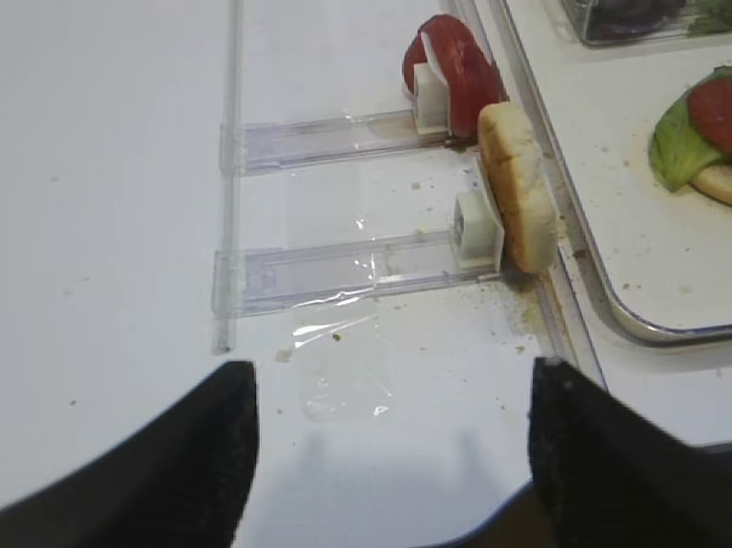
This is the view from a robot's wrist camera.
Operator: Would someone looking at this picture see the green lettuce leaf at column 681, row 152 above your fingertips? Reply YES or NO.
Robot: YES.
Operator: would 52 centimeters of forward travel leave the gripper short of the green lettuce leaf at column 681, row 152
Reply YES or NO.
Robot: NO.
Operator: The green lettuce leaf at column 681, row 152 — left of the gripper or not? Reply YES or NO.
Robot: NO.
